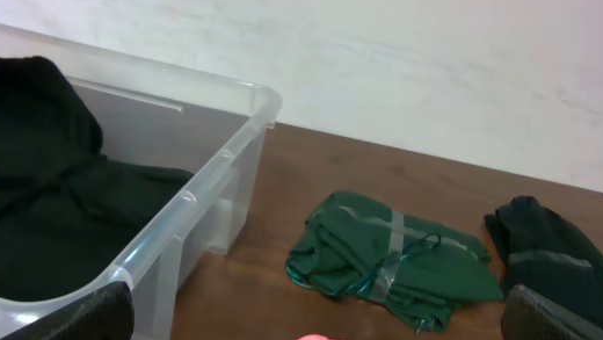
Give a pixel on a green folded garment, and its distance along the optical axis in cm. <396, 260>, 30.9 cm
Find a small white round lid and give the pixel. No small white round lid in view, so I can't say.
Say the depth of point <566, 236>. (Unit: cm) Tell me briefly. The camera is 38.8 cm from point <566, 236>.
